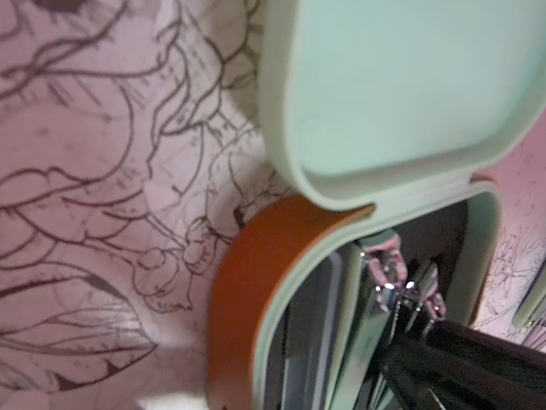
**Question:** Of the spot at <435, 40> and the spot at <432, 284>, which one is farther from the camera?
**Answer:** The spot at <432, 284>

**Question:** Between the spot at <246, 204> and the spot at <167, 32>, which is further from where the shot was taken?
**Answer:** The spot at <246, 204>

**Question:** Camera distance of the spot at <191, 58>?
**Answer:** 68 millimeters

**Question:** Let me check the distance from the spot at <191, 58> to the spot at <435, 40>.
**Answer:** 47 millimeters

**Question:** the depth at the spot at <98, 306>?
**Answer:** 68 millimeters

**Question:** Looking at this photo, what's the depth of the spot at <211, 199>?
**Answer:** 80 millimeters

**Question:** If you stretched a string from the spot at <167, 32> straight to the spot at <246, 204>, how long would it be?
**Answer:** 39 millimeters

